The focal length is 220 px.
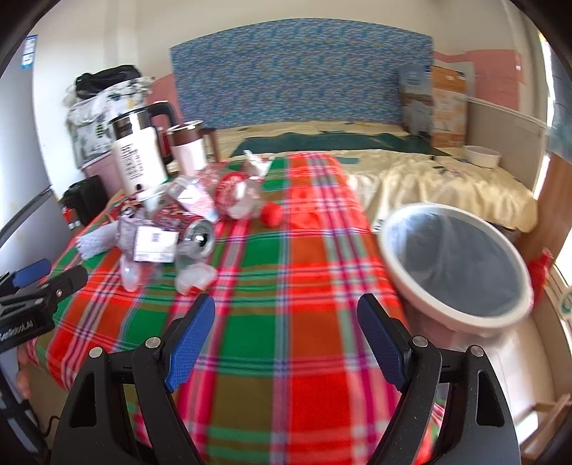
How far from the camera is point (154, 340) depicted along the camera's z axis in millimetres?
70

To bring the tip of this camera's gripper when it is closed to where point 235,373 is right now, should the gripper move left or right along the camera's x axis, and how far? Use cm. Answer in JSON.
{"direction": "left", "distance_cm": 3.7}

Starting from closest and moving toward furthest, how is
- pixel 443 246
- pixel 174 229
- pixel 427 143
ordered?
pixel 174 229 → pixel 443 246 → pixel 427 143

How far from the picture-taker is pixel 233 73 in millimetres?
1199

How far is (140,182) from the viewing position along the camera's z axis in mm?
457

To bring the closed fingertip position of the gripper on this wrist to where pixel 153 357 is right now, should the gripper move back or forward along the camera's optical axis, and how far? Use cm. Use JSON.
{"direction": "back", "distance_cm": 6.9}

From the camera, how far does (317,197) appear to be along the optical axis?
0.341 metres

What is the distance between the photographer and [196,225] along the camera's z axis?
231 mm

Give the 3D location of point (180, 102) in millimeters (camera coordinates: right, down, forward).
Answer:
(-813, -1073, 1330)

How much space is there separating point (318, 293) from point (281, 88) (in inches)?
60.09

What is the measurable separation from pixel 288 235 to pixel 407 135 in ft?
4.491

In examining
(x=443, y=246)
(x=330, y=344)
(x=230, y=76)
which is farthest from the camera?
(x=230, y=76)

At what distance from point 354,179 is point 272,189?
13.57 inches

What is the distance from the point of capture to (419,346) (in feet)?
0.214

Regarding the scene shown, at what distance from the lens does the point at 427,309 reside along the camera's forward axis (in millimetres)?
164

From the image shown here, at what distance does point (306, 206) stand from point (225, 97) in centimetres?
147.5

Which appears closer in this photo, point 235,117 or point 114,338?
point 114,338

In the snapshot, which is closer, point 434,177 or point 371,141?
point 434,177

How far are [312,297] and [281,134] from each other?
1191mm

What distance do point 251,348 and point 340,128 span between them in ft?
4.653

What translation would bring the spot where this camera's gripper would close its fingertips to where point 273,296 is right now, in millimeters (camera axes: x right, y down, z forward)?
(-11, 15, 68)

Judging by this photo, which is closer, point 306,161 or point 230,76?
point 306,161

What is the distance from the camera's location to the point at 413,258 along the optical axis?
0.347 metres

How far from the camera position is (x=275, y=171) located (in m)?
0.461

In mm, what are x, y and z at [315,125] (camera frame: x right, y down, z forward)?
(210, -765, 1318)

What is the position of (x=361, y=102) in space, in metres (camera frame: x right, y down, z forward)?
(0.541, -0.964, 1.255)

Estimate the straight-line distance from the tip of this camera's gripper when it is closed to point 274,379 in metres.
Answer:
0.063
